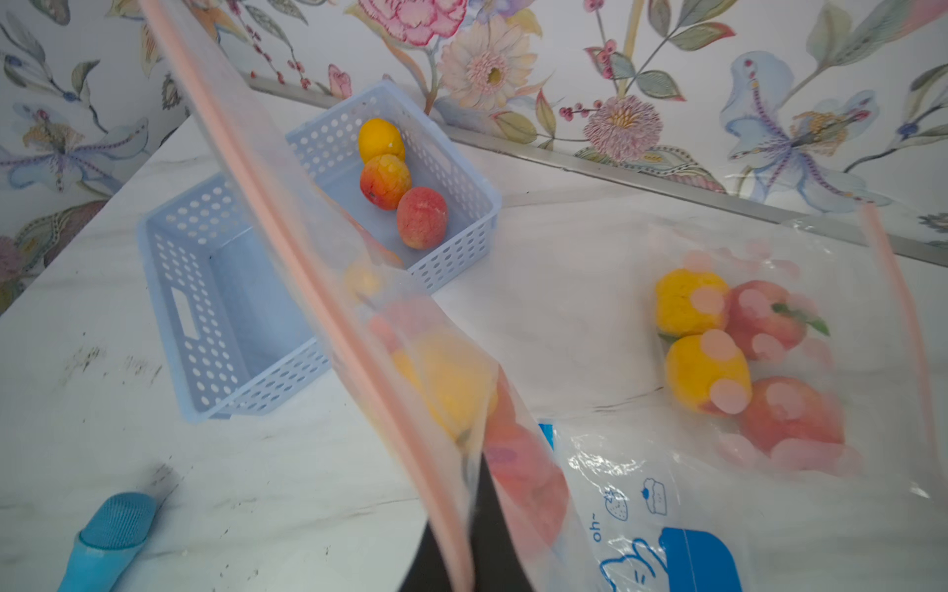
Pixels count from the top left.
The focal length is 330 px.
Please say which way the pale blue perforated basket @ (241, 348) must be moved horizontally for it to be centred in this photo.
right

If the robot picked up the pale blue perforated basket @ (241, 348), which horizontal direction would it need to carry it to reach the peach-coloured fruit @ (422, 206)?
right

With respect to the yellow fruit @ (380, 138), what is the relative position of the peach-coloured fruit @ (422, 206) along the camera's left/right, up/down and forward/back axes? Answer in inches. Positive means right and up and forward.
2.3, -3.5, -1.7

